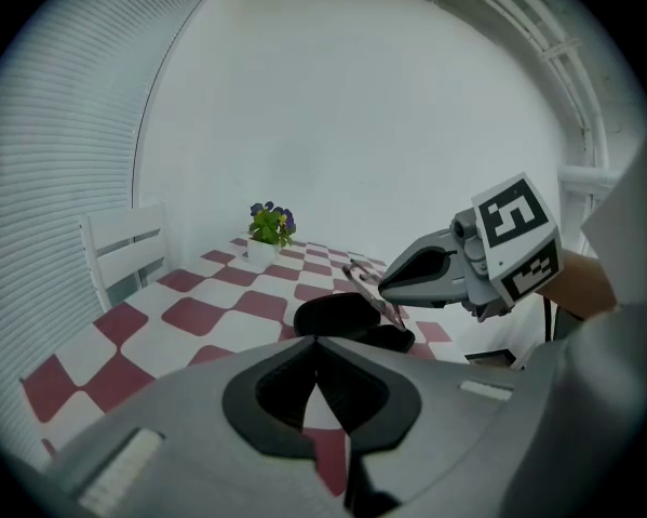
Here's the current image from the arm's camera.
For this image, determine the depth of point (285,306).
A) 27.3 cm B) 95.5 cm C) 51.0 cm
A
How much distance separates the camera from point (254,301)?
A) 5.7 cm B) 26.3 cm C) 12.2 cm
B
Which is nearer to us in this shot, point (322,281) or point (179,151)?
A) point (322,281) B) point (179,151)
A
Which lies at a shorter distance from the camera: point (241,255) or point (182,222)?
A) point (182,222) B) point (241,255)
B
